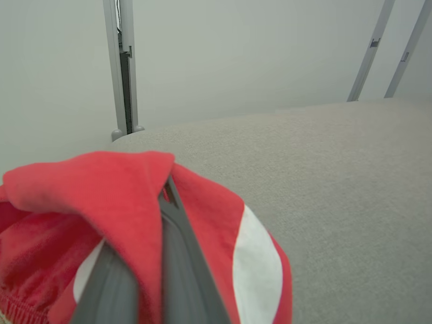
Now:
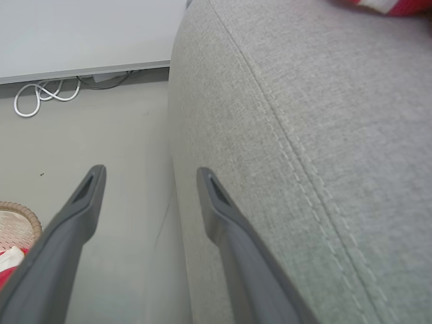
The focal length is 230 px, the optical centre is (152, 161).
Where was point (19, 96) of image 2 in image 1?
out of view
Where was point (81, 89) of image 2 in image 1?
hidden
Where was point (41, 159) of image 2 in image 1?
out of view
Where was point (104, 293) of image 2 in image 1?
out of view
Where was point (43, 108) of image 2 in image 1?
out of view
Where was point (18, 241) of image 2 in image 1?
out of view
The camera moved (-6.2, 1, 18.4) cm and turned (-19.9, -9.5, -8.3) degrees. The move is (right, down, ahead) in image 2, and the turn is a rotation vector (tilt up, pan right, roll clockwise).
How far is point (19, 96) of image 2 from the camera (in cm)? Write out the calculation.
Same point in image 1: out of view, so can't triangulate
Estimated depth: about 69.6 cm
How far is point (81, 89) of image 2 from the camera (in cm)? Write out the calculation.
Same point in image 1: hidden, so can't triangulate
Estimated depth: about 70.4 cm
